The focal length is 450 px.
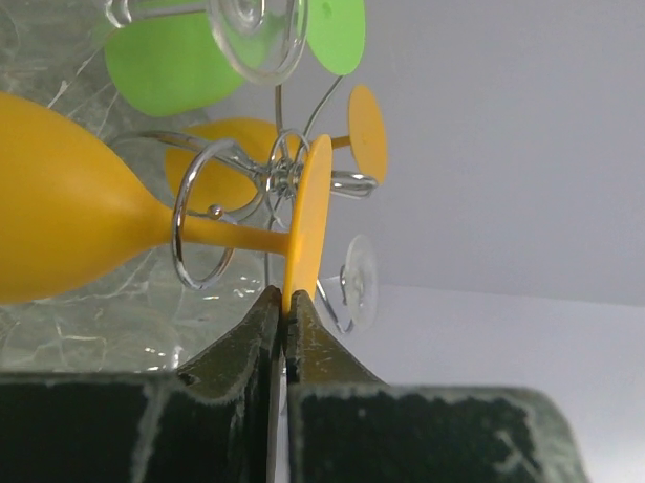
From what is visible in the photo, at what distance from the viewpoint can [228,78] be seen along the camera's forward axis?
11.89 inches

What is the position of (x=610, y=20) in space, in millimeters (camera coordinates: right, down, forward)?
(280, -215, 446)

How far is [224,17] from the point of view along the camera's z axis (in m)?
0.164

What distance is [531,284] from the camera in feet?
2.737

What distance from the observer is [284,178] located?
0.251 metres

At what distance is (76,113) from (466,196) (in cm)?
53.5

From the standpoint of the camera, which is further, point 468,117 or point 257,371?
point 468,117

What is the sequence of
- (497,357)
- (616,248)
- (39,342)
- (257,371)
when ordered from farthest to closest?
(497,357), (616,248), (39,342), (257,371)

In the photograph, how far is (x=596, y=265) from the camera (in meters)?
0.746

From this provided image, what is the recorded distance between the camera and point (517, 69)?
0.510 m

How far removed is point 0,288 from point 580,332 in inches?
34.55

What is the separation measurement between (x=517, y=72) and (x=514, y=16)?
0.223 ft

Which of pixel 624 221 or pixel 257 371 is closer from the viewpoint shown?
pixel 257 371

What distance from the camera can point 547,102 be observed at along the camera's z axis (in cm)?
53.5

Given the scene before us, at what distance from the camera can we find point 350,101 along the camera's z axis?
312mm

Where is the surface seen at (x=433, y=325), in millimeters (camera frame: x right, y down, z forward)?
(216, 164, 890)

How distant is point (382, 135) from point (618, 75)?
0.312 meters

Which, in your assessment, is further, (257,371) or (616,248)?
(616,248)

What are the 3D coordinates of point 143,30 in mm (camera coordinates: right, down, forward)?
(-117, -138, 290)

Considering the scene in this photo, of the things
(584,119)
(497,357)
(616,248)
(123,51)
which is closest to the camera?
(123,51)

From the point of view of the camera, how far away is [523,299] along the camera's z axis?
86.9 centimetres

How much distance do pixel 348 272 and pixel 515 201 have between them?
0.458 m

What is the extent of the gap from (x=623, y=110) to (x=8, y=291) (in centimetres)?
60.5
